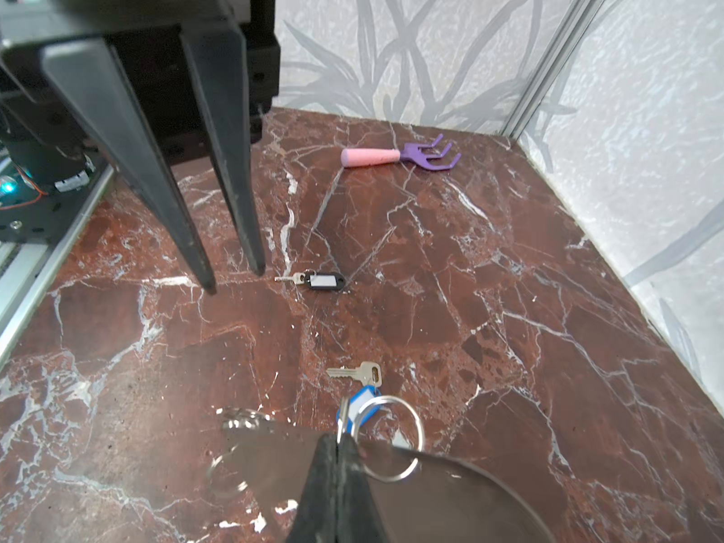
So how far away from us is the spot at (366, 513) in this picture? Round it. 0.06 m.
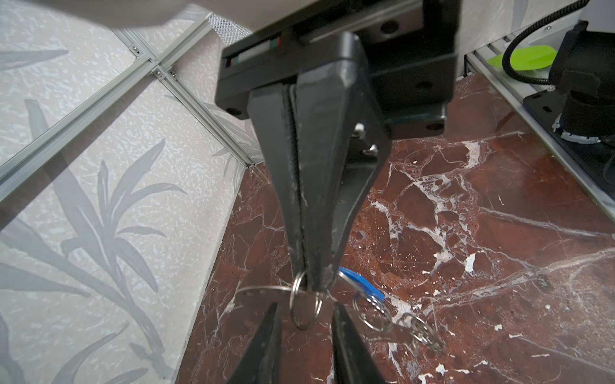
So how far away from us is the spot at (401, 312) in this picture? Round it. 0.31 m.
